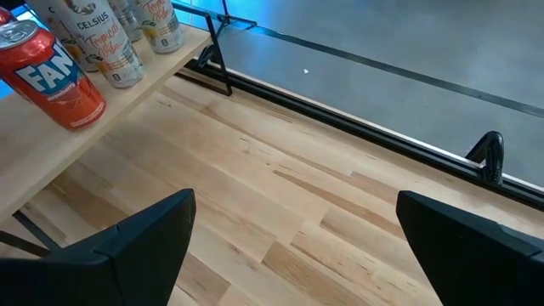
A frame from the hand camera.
### How far does the camera sit from pixel column 112, row 103 in meters? Number only.
0.393

### How far does the camera sit from pixel column 29, row 141 in meters? Number only.
0.362

### How far does the camera sit from pixel column 133, row 187 in meters? Number only.
0.483

### How far does the camera sit from pixel column 433, row 21 in meters? Number only.
2.151

### How far does the camera sit from pixel column 94, row 20 in meters? Number only.
0.328

### How far does the camera sit from pixel column 212, row 96 in meters? Number only.
0.599

